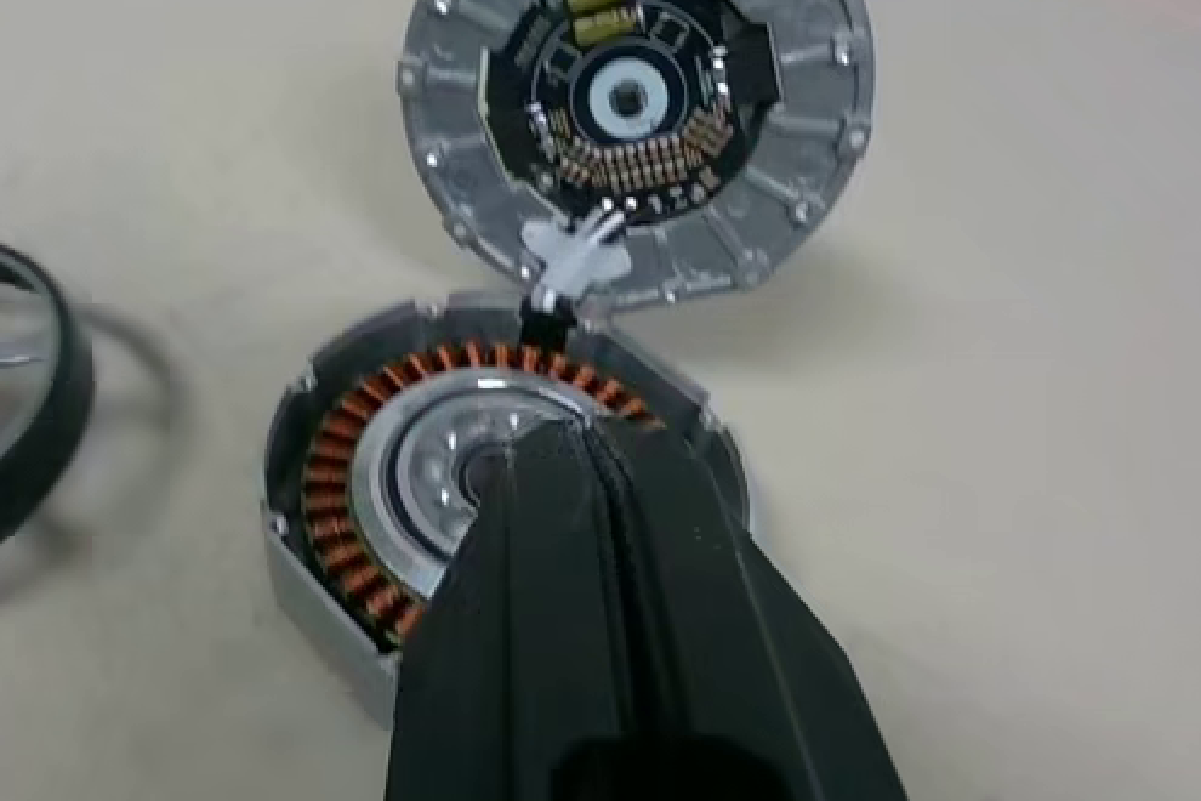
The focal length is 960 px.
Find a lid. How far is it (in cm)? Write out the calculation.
Pixel: (639, 44)
Edge pixels: (406, 117), (869, 35)
Size in the image = sqrt((869 - 406)**2 + (117 - 35)**2) = 470 px
True size ~ 9.0 cm
Depth = focal length * true size / size in the image = 960 * 9.0 / 470 = 18.4 cm
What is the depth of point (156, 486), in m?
0.201
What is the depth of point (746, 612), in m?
0.067
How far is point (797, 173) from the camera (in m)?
0.188
